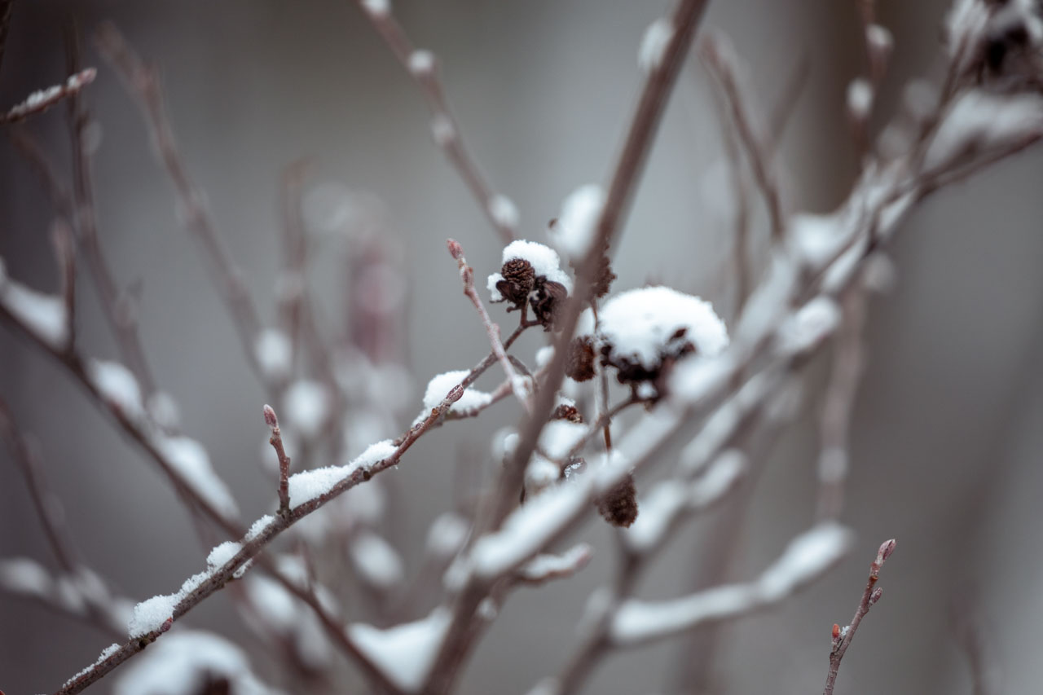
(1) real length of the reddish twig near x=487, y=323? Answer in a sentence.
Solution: In the real world, the longest dimension of the reddish twig near x=487, y=323 is about 6.6 centimetres.
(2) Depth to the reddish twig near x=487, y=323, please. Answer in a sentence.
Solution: The range from the camera to the reddish twig near x=487, y=323 is 27.2 centimetres.
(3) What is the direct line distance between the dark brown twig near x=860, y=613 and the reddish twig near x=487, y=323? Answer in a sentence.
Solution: Measured point to point, the dark brown twig near x=860, y=613 and the reddish twig near x=487, y=323 are 16.4 centimetres apart.
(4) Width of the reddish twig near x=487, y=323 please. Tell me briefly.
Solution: For the reddish twig near x=487, y=323, the width is 0.3 centimetres.
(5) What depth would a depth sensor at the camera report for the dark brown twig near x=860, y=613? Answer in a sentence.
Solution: Looking through the camera, the dark brown twig near x=860, y=613 is about 27.1 centimetres away.
